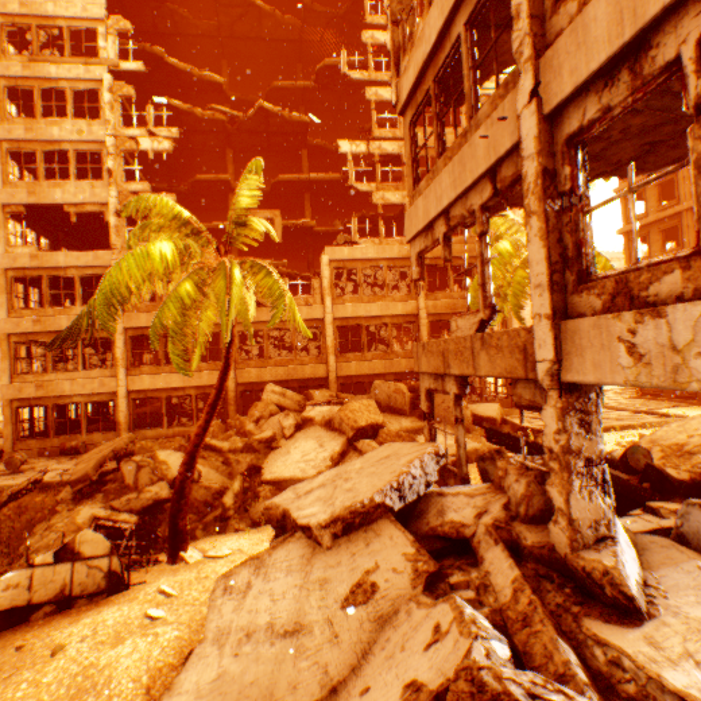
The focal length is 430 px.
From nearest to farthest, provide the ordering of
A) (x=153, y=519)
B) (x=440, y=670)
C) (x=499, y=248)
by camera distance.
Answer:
(x=440, y=670), (x=153, y=519), (x=499, y=248)

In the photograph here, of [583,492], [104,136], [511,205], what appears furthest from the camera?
[104,136]

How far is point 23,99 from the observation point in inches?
848

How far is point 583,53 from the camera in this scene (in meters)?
4.27

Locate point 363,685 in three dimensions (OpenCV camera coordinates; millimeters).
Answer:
(119, 3178, 4134)

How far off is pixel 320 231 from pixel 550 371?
24004mm

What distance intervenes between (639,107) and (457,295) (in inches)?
728

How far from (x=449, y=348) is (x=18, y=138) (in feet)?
76.0

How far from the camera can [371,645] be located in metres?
4.75

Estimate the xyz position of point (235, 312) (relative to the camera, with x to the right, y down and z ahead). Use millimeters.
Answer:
(-2542, -854, 9436)

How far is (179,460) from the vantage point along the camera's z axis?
14.0m

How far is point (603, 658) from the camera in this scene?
3.99 metres

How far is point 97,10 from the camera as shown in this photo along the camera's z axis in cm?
2050

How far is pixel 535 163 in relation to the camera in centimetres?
499

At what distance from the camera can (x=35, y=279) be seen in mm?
22025

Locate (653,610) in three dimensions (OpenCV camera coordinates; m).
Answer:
(2.95, 2.53, 4.30)

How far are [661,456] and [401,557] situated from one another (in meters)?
7.42

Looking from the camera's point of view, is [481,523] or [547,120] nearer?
[547,120]

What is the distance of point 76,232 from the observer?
2504 cm

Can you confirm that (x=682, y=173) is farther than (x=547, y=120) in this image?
Yes

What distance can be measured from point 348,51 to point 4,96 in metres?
20.0

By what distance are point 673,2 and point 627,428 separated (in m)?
19.1
